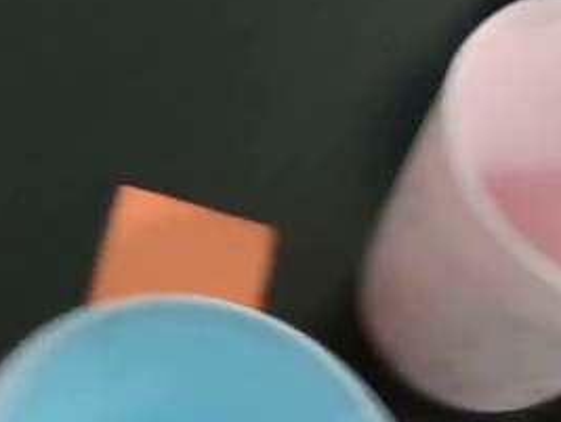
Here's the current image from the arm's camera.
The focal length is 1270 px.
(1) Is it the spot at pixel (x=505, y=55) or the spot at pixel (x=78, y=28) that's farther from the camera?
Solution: spot at pixel (x=78, y=28)
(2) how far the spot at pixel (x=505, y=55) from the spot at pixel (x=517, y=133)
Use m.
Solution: 0.035
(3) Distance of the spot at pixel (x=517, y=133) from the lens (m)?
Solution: 0.339
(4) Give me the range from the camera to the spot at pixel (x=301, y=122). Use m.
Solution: 0.376
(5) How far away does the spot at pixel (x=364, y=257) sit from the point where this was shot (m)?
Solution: 0.353
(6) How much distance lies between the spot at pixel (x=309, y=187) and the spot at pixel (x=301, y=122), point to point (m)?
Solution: 0.023
